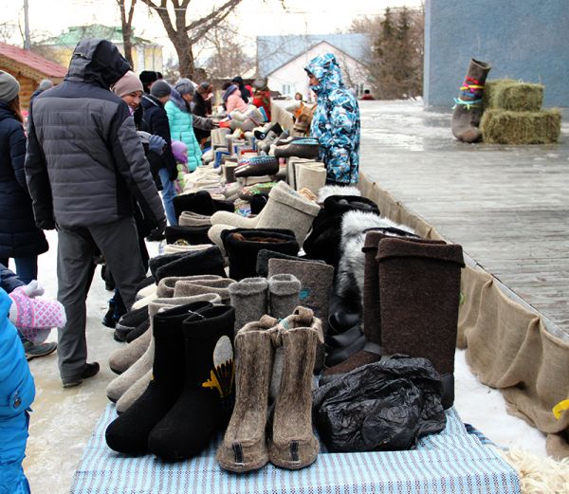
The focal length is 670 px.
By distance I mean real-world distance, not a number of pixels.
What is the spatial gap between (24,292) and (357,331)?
48.5 inches

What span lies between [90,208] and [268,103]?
10.7m

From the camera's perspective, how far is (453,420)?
2.14m

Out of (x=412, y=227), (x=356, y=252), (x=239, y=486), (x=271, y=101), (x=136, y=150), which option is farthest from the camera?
(x=271, y=101)

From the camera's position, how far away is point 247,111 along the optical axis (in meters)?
9.71

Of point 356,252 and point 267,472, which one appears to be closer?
point 267,472

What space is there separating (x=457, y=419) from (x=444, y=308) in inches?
14.0

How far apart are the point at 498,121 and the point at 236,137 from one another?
421 cm

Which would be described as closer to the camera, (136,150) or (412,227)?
(136,150)

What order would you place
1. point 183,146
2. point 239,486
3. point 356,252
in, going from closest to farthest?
point 239,486 < point 356,252 < point 183,146

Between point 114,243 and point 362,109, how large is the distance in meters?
14.8

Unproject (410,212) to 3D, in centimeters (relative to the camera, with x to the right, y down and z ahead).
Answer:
(89, -24, 476)

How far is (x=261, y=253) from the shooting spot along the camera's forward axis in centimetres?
255

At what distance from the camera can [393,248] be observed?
2178 millimetres

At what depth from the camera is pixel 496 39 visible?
15.8 m

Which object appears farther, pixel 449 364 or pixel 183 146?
pixel 183 146

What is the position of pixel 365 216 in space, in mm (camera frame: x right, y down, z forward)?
(359, -134, 2969)

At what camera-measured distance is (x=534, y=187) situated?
6.26 metres

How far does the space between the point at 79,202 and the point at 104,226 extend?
18cm

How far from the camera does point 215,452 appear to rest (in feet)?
6.05

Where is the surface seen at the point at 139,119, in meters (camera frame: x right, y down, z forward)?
(-1.33, -1.17, 6.16)

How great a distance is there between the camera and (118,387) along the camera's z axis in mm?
2203

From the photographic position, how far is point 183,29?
914 inches
